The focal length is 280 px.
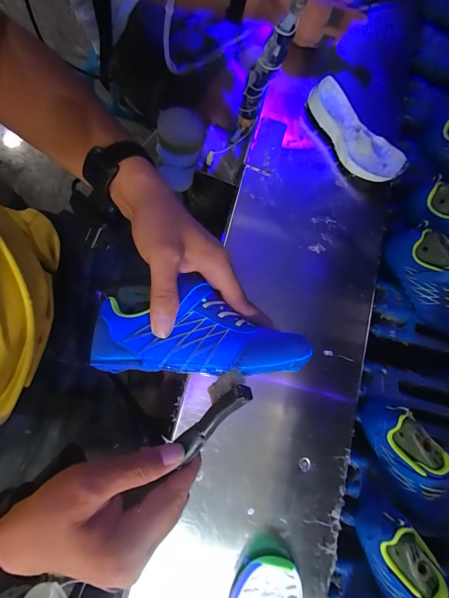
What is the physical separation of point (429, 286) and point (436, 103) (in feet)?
1.178

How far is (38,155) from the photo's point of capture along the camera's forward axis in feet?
3.360

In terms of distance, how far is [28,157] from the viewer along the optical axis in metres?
1.023

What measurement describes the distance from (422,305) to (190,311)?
405mm

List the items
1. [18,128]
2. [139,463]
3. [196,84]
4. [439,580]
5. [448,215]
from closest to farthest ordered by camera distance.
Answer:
[139,463] < [18,128] < [439,580] < [448,215] < [196,84]

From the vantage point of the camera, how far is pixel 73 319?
0.399 metres

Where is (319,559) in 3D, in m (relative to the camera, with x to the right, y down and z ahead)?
(0.119, 0.328, 0.348)

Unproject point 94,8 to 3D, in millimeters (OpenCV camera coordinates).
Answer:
(-228, -511, 487)

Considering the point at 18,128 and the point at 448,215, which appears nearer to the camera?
the point at 18,128

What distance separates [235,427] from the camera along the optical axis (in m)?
0.361

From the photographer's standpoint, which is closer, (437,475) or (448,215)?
(437,475)

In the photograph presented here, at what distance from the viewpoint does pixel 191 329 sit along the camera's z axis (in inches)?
8.92

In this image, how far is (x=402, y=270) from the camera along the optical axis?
0.444 metres

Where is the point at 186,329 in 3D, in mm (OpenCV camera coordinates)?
(-31, 25, 226)

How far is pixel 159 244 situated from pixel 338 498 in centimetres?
39.7

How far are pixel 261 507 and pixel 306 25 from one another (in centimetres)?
66.3

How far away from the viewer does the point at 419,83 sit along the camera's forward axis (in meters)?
0.521

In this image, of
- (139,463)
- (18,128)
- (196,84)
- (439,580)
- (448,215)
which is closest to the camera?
(139,463)

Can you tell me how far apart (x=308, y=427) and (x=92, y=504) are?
28.5 cm

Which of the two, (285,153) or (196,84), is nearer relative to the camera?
(285,153)

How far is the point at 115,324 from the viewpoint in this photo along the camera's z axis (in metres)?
0.232

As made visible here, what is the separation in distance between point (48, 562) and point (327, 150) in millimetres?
563

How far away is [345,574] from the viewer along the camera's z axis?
383 millimetres
